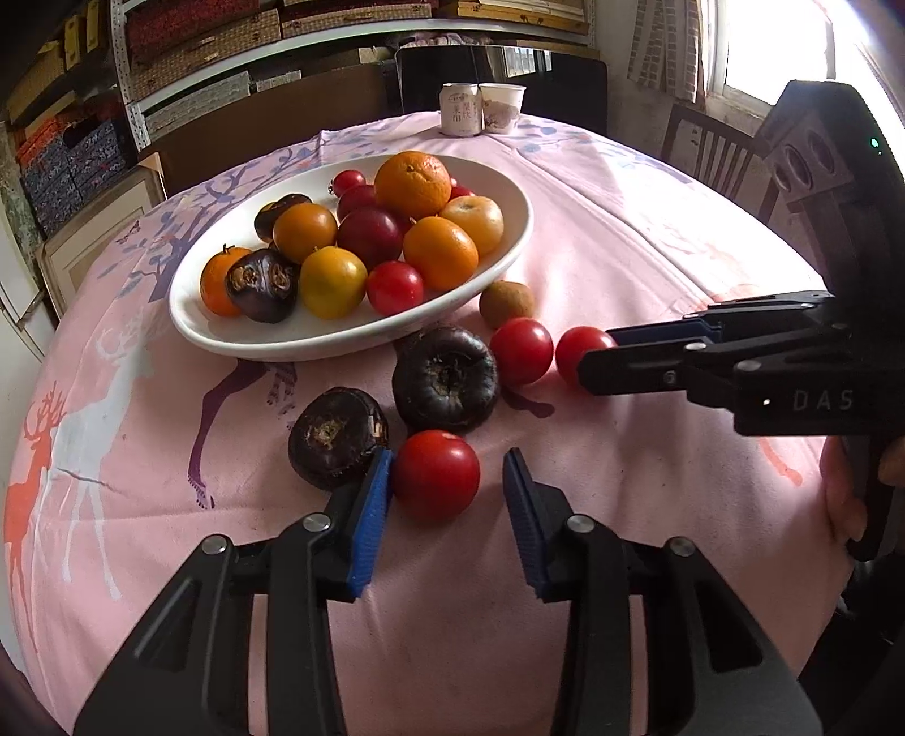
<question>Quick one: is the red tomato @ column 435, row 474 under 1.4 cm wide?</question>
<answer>no</answer>
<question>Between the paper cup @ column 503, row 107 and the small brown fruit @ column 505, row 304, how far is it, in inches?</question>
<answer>17.8 in</answer>
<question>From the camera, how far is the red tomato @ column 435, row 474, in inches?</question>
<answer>4.2 in</answer>
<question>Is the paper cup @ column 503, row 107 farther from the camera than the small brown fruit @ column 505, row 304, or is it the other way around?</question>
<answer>the paper cup</answer>
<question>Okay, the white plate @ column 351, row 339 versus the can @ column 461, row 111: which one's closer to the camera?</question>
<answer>the white plate</answer>
